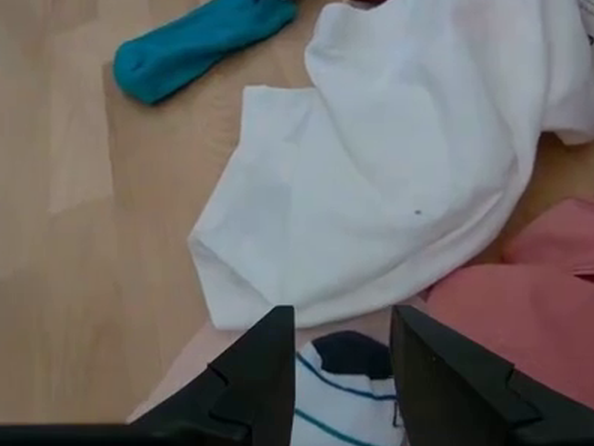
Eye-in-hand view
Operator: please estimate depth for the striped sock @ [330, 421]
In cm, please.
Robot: 19.2
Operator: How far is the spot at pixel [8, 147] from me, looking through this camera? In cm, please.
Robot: 35.0
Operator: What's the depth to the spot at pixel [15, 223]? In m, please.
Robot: 0.307
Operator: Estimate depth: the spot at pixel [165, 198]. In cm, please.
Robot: 30.0
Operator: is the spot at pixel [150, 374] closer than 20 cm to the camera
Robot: Nope.
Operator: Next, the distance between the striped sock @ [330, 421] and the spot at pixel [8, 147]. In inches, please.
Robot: 11.9
